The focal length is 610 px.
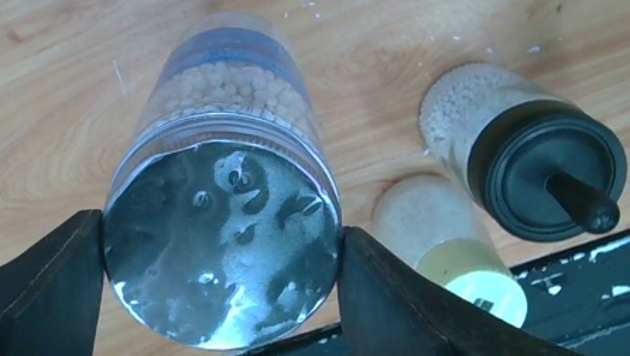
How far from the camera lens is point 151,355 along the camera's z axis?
43.0cm

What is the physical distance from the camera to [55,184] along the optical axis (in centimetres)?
37.4

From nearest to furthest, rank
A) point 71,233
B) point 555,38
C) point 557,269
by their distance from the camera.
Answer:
point 71,233
point 555,38
point 557,269

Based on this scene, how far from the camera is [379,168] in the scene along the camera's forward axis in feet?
1.291

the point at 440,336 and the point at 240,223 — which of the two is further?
the point at 240,223

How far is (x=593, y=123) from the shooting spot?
0.914 ft

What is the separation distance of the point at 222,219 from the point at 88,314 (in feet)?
0.109

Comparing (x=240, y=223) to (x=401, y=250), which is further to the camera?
(x=401, y=250)

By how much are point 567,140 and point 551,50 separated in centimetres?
11.9

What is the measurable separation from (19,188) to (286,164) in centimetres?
30.7

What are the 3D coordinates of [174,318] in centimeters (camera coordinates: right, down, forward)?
(-3.1, 3.1, 13.2)

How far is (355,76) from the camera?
0.369m

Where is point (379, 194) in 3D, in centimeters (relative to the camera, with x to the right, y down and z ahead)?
(3.9, 1.0, 40.0)

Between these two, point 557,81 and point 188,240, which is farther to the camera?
point 557,81

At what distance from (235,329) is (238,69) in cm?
6.7

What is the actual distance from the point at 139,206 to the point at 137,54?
0.811 feet

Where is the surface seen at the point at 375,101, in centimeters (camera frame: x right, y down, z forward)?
(3.5, -4.7, 37.6)

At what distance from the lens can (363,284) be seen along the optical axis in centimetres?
11.5

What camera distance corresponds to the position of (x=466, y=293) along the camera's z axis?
305 millimetres

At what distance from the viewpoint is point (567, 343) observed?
45.5 cm

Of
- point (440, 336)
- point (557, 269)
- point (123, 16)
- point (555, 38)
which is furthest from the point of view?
point (557, 269)

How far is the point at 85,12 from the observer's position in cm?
33.6

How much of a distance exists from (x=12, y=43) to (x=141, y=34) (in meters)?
0.079
